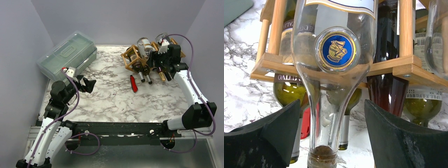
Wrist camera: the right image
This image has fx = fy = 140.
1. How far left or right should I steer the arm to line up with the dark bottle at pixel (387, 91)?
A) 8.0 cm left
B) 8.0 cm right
B)
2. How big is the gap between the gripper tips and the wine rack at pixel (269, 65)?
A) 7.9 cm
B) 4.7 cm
A)
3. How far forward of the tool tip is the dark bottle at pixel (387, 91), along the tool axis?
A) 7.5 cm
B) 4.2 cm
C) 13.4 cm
B)
